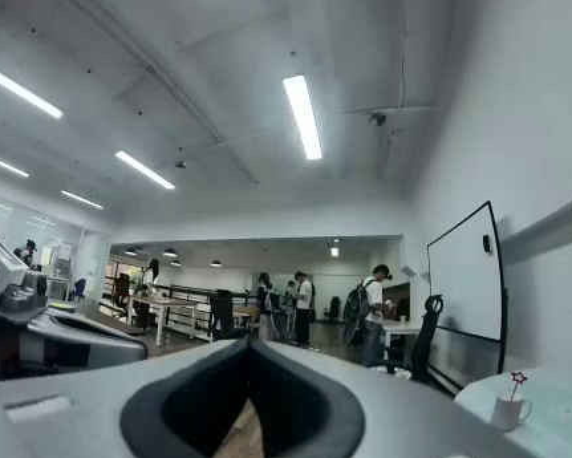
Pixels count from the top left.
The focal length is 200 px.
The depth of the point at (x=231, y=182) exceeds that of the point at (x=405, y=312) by 108 centimeters.
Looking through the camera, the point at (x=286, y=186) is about 417 centimeters away.
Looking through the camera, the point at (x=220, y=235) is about 413 centimeters away.
